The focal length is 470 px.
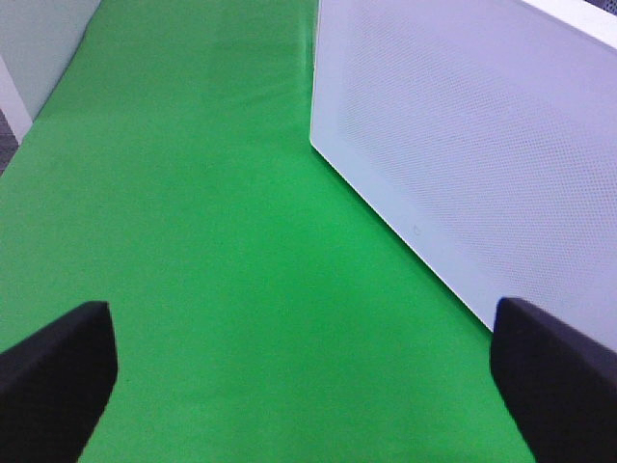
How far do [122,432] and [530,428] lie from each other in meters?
0.32

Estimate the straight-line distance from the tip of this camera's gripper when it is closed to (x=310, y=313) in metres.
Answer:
0.29

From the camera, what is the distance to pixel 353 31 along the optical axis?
412 millimetres

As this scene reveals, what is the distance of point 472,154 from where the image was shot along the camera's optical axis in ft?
1.13

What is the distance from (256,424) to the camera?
1.142ft

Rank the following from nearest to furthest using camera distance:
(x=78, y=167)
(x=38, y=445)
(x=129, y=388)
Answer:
(x=38, y=445) → (x=129, y=388) → (x=78, y=167)

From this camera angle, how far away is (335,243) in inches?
18.21

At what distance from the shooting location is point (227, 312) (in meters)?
0.41

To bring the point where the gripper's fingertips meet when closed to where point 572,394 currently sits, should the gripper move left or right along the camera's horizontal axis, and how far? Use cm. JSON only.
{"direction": "right", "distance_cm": 5.0}

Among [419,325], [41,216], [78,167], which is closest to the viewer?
[419,325]

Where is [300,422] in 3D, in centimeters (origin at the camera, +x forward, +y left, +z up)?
(35.0, 0.5, -15.5)

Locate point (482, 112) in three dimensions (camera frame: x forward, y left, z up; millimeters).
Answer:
(325, -119, 67)

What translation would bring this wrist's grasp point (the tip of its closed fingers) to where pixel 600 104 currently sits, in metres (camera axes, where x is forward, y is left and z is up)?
(0.136, -0.157, 0.088)

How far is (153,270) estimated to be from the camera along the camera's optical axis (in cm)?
43.7

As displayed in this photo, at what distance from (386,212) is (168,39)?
1.489 ft

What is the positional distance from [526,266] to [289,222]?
0.22 meters

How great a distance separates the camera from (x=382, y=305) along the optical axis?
1.372ft

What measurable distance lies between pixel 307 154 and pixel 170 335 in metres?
0.25

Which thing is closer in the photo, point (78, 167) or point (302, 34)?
point (78, 167)

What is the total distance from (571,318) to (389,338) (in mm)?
135

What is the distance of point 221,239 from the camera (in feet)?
1.52

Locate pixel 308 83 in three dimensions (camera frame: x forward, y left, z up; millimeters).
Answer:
(643, -2, 172)

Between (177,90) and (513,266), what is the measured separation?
1.532 feet

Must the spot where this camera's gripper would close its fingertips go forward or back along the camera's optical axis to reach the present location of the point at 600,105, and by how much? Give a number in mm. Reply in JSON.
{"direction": "forward", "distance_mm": 136}

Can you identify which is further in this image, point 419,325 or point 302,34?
point 302,34

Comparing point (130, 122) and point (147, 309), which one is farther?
point (130, 122)

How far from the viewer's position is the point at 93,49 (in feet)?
2.25
